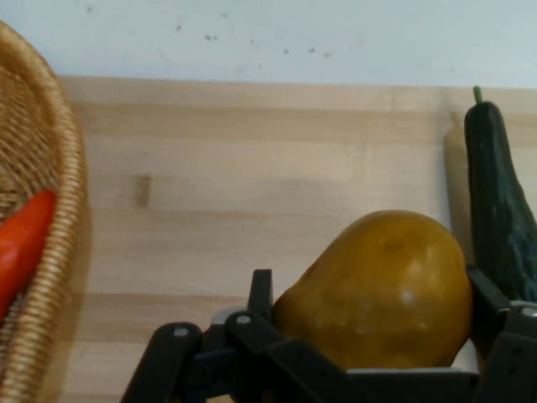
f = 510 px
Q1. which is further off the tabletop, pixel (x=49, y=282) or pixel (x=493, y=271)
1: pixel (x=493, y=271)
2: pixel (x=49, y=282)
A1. 2: pixel (x=49, y=282)

